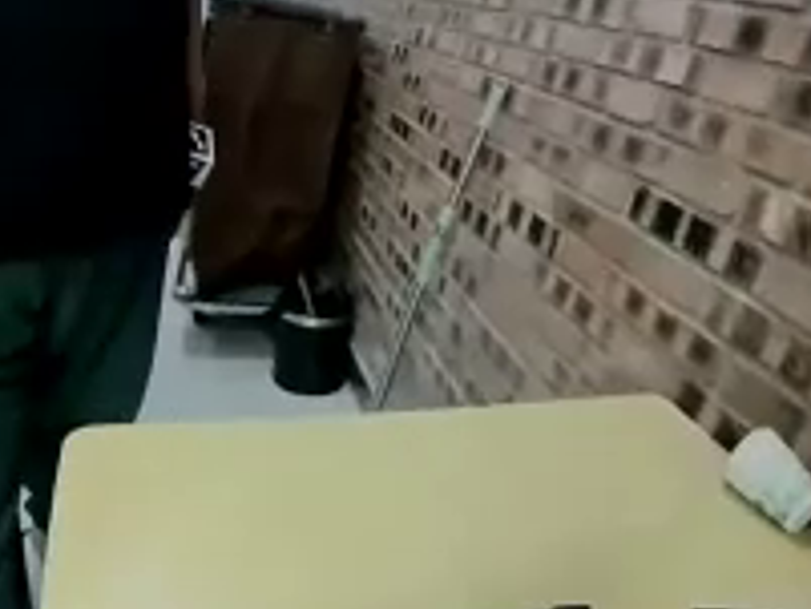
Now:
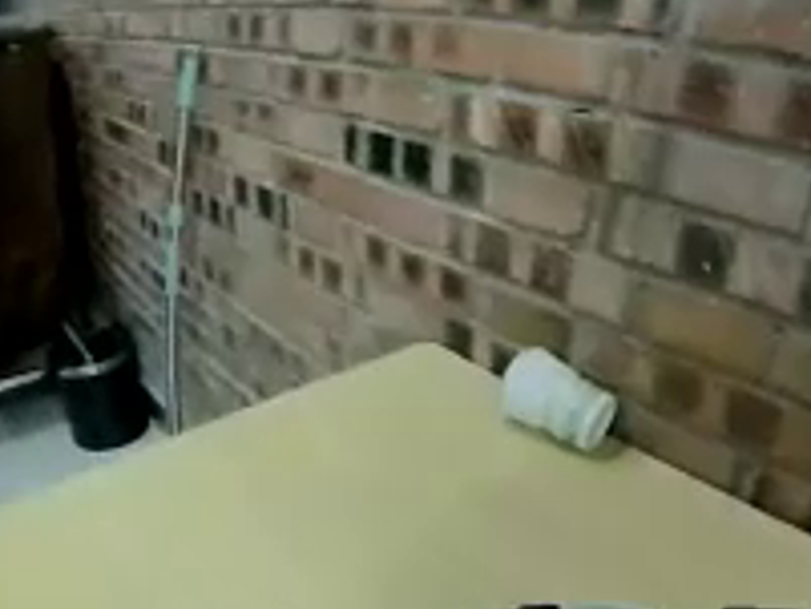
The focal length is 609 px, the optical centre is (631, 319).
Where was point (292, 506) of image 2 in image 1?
[534, 501]
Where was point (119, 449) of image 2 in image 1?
[309, 399]
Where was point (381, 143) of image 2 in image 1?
[669, 211]
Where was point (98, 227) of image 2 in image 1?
[354, 201]
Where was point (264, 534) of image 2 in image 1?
[508, 517]
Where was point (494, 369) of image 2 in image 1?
[718, 435]
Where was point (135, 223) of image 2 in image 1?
[393, 209]
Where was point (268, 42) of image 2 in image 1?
[580, 95]
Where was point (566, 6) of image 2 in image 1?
out of view
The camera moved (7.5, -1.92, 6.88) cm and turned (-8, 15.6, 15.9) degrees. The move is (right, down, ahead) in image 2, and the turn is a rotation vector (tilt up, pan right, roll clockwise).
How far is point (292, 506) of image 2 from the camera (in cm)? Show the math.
Same point in image 1: (534, 501)
Lens distortion: too large to triangulate
Depth by eye: about 41.1 cm
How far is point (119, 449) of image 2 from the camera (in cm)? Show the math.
Same point in image 1: (309, 399)
Lens distortion: too large to triangulate
Depth by eye: about 134.4 cm
